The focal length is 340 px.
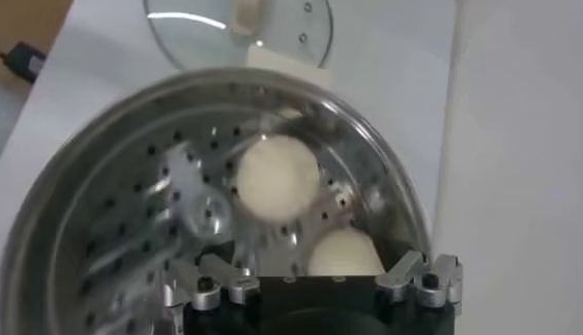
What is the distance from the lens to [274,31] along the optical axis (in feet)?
1.733

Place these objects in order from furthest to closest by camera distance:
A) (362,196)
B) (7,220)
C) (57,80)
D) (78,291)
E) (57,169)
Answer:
(57,80) → (7,220) → (362,196) → (78,291) → (57,169)

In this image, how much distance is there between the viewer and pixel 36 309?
0.727 ft

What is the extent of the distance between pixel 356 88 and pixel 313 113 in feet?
0.937

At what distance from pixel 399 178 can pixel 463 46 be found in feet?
1.557

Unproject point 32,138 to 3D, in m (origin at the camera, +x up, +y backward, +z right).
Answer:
(0.035, -0.398, -0.306)

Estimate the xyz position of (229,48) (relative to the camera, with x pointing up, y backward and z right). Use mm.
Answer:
(175, -498, -91)

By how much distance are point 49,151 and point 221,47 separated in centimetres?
26.0

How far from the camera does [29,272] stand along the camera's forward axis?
0.689ft

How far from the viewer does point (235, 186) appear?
0.313 meters

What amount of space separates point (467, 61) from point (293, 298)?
61.3 cm

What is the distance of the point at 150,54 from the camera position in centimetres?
46.2

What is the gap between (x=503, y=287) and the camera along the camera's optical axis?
17.24 inches

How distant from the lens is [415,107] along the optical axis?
1.923 feet

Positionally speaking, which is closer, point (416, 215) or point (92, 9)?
point (416, 215)

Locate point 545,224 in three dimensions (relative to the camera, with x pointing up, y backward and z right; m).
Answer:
(-0.071, -0.416, 0.312)

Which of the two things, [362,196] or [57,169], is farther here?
[362,196]

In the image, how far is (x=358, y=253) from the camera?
0.303 m

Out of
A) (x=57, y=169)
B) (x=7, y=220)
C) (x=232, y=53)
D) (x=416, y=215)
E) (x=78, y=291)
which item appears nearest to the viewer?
(x=57, y=169)

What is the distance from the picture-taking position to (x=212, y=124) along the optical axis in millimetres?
317

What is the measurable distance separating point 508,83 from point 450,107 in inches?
4.03

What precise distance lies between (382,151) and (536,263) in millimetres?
283

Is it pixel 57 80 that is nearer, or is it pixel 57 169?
pixel 57 169
